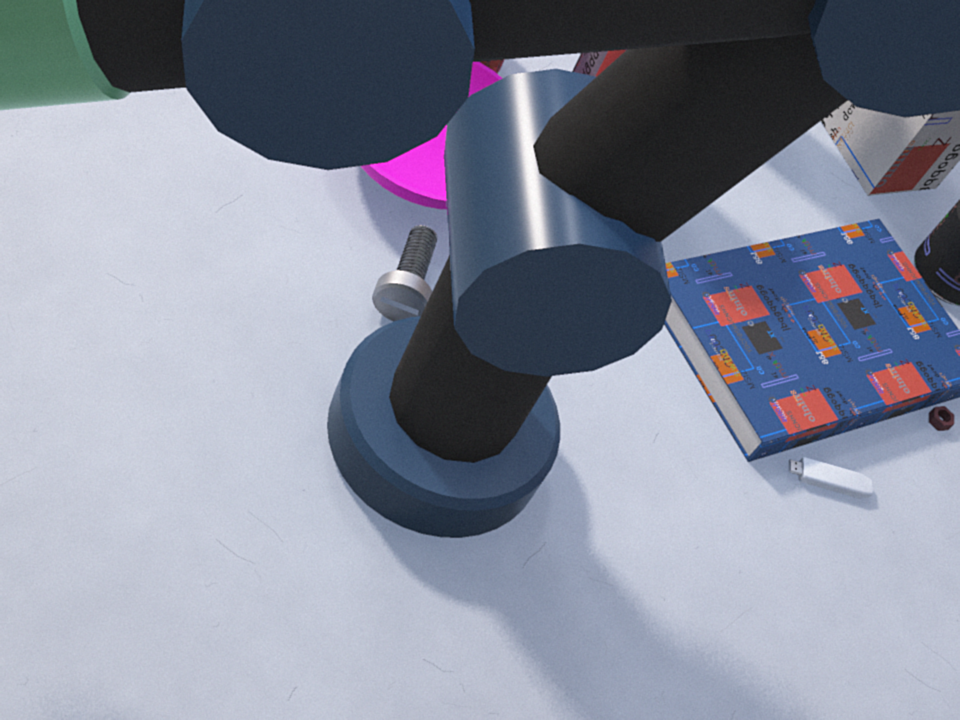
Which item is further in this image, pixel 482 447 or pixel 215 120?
pixel 482 447

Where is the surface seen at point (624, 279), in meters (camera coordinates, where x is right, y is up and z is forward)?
(0.055, 0.030, 0.537)

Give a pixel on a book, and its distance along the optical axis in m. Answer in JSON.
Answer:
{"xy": [812, 336], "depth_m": 0.809}

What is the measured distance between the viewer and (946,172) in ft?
3.087

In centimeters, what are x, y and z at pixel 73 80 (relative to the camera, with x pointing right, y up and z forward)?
(-12.4, 8.6, 43.5)

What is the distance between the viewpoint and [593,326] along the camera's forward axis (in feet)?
1.839

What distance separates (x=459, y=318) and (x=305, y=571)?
16.4 centimetres

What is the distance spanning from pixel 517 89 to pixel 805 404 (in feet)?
0.974

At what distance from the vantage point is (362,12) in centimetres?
39.6

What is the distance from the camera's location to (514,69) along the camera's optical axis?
2.927 feet

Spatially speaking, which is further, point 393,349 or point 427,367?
point 393,349

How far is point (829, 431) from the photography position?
0.785m

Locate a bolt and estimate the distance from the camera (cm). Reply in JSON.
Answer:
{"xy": [407, 281], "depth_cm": 72.4}

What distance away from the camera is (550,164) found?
0.536 m

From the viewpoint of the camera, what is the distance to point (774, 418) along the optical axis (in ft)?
2.506

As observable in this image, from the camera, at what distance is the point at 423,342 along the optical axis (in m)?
0.629

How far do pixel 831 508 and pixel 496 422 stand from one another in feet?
0.747

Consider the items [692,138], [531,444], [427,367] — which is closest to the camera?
[692,138]

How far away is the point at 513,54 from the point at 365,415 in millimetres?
259
